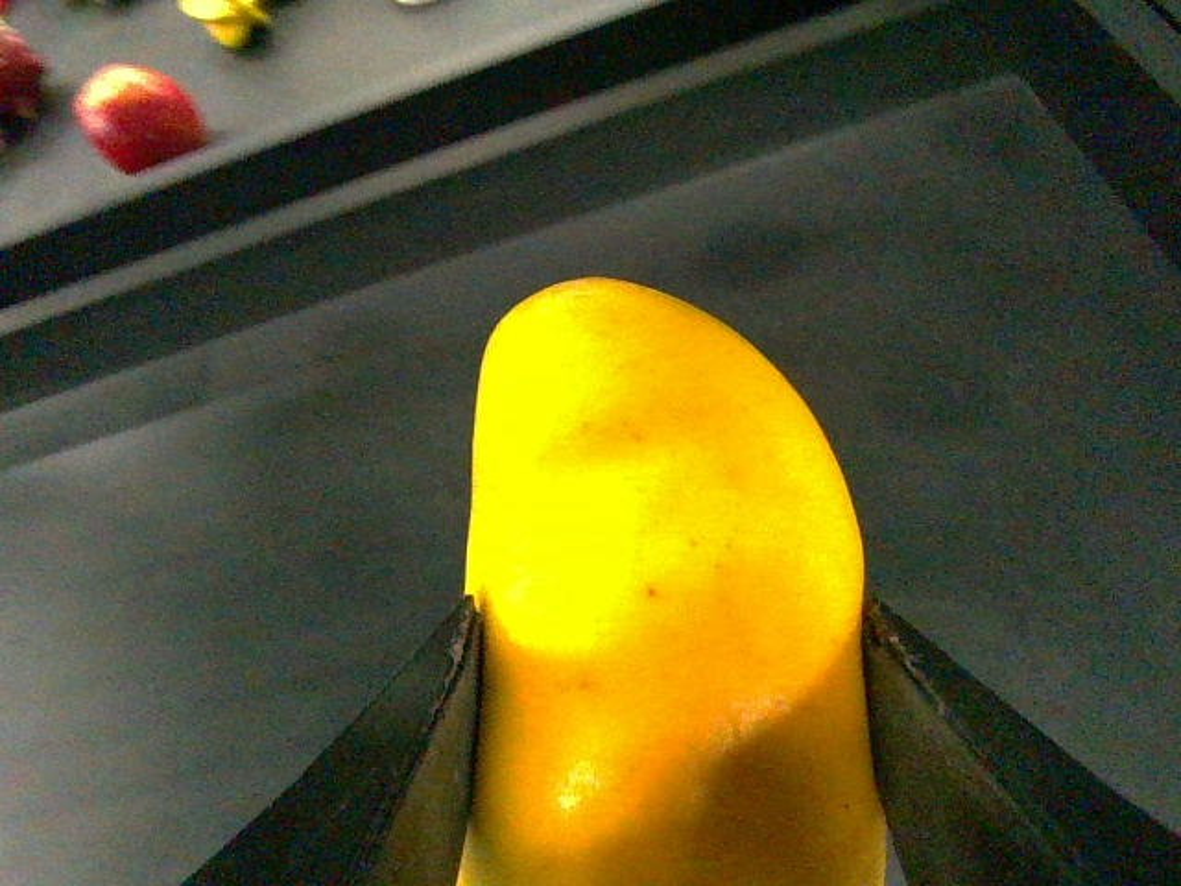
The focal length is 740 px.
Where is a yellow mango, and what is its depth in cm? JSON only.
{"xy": [667, 554], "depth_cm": 8.7}
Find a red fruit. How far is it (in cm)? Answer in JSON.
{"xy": [137, 115], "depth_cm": 64.5}
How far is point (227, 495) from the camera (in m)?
0.486
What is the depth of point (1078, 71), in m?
0.417
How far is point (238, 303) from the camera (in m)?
0.532
